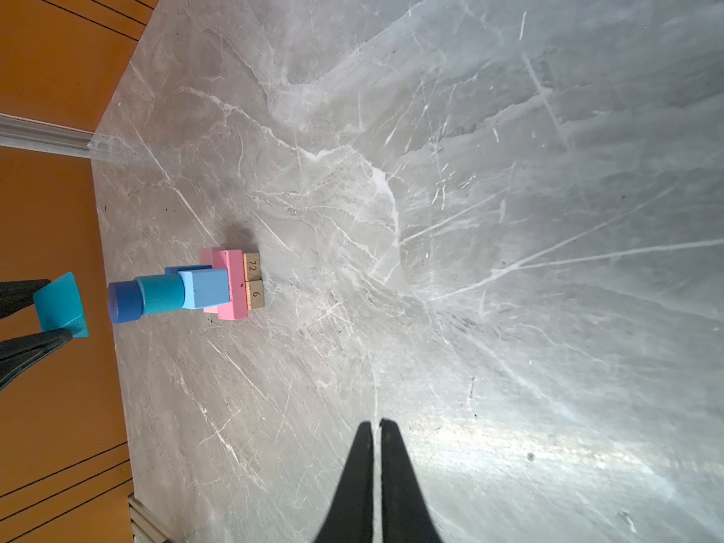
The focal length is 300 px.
depth excess of the dark-blue cylinder at pixel (124, 300) over the teal cube at pixel (61, 306) (cm)	4
closer: the teal cylinder at pixel (162, 294) or the point at (85, 350)	teal cylinder at pixel (162, 294)
additional distance the light-blue cube at pixel (206, 288) beyond the point at (326, 51) (cm)	4
Euclidean distance the teal cube at pixel (61, 306) to the teal cylinder at pixel (162, 294) (cm)	6
